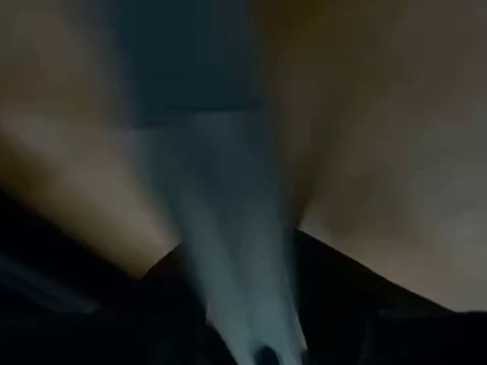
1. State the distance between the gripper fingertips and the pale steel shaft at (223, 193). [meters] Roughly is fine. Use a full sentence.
The pale steel shaft at (223, 193) lies roughly 0.02 meters from the fingertips.
